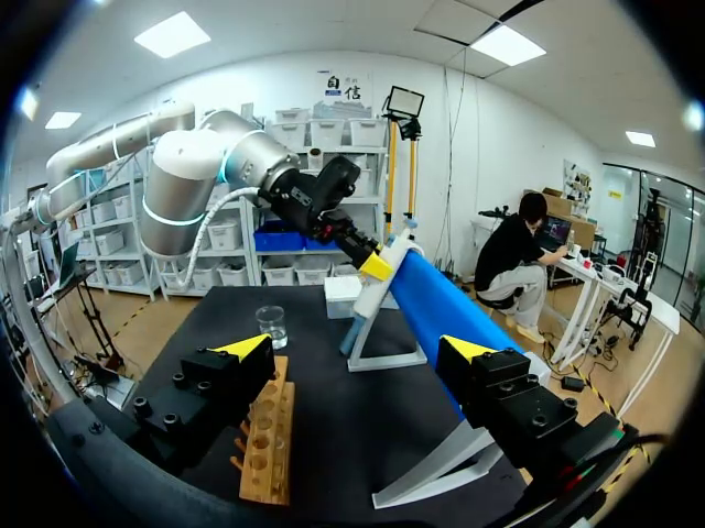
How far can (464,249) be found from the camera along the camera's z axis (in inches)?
106.01

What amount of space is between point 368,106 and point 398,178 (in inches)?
33.32

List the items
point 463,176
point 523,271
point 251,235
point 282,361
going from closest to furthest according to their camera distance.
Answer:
point 282,361
point 523,271
point 251,235
point 463,176

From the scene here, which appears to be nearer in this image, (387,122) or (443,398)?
(443,398)

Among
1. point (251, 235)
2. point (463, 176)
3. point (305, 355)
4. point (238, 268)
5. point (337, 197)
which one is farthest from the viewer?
point (463, 176)

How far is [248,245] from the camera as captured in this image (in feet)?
6.031

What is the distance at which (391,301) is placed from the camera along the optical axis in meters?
0.641

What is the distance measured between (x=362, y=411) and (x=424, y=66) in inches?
118.11

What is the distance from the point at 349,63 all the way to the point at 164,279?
3004mm

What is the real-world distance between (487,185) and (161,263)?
398.0 centimetres

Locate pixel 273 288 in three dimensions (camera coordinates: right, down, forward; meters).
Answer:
(-0.288, 0.110, 0.763)

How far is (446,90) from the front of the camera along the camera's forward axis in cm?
202.8

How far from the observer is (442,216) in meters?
2.510

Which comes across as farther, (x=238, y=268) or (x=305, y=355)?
(x=238, y=268)

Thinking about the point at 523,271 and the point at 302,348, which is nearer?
the point at 302,348

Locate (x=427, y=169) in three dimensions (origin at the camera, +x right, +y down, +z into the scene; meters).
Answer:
(0.770, -0.945, 2.325)

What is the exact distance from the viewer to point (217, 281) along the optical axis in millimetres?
1996

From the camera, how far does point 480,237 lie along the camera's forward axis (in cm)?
236.2

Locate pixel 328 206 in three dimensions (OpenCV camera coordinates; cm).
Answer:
(-3.6, -6.5, 29.2)

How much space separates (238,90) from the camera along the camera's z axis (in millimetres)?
1781

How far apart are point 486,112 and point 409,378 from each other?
10.111 ft

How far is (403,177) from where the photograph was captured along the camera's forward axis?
229.7 cm

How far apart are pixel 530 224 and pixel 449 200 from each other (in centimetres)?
134.6
